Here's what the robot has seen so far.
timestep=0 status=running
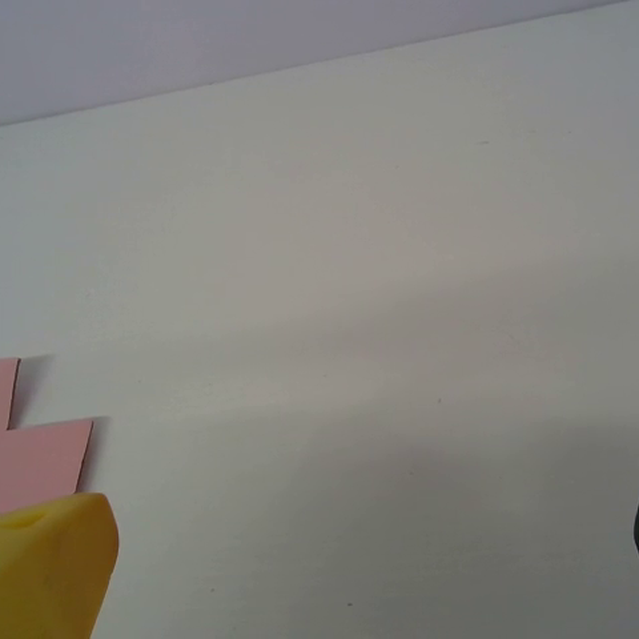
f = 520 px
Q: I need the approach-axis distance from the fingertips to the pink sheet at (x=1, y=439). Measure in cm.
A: 10.0 cm
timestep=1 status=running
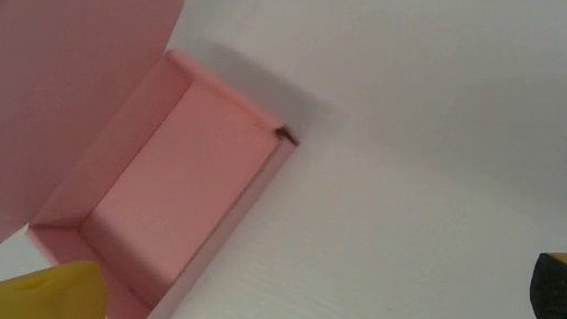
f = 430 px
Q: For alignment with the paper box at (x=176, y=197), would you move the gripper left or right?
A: left
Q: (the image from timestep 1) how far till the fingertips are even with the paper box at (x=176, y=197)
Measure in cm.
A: 17.1 cm
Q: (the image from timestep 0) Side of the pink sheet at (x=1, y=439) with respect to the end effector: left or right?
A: left
